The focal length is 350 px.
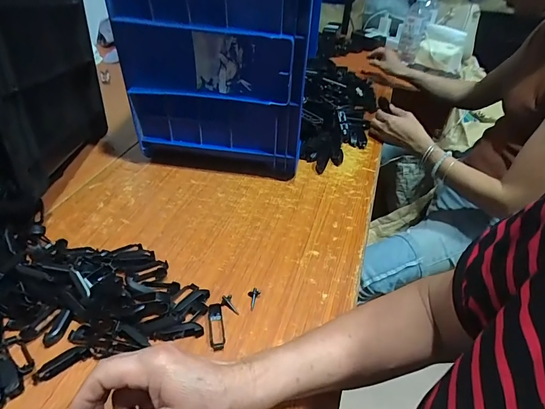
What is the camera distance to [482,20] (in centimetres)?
108.3

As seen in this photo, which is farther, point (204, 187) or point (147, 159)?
point (147, 159)

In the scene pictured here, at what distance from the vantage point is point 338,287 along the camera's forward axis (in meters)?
0.485

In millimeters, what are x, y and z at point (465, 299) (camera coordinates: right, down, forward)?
(159, 78, 291)

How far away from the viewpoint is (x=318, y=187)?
2.127 feet

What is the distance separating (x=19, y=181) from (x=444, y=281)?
0.536 metres

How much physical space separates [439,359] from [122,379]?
30.5cm

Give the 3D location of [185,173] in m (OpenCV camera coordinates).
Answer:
(-0.165, -0.058, 0.669)

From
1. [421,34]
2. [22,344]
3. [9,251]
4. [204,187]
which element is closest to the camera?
[22,344]

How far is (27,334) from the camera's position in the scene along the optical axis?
41.3cm

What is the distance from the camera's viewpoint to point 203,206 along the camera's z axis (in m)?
0.606

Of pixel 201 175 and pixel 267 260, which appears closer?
pixel 267 260

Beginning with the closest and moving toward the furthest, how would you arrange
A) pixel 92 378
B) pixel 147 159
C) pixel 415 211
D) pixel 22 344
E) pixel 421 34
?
pixel 92 378 → pixel 22 344 → pixel 147 159 → pixel 415 211 → pixel 421 34

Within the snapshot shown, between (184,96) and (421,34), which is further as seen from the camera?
(421,34)

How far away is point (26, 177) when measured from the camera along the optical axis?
1.544 feet

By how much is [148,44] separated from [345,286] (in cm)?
46.6

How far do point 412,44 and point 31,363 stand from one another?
118.7 centimetres

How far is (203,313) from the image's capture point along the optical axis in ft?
1.461

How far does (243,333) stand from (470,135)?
100.8cm

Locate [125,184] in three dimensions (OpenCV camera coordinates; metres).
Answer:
(-0.265, -0.035, 0.636)

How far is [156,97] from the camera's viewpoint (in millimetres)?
585

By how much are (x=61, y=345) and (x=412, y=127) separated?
69.5 centimetres

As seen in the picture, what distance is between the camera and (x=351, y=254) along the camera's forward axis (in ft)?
1.733
